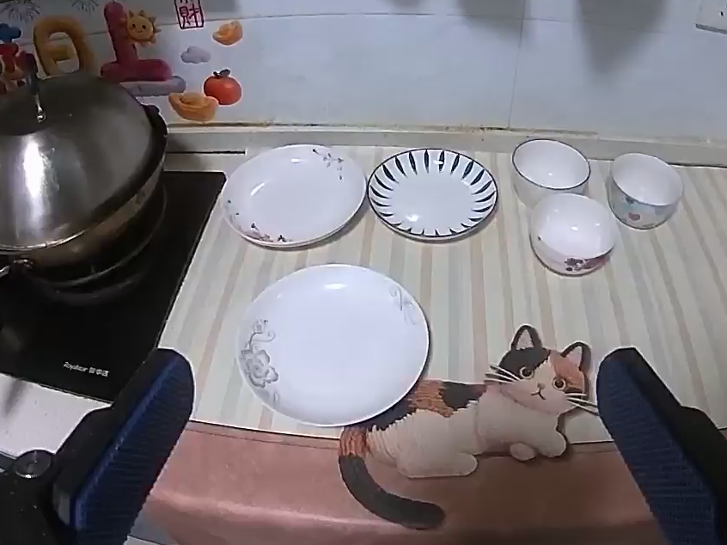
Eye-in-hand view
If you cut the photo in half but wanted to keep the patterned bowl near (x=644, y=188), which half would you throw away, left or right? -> left
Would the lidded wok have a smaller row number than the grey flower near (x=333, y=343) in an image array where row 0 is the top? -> yes
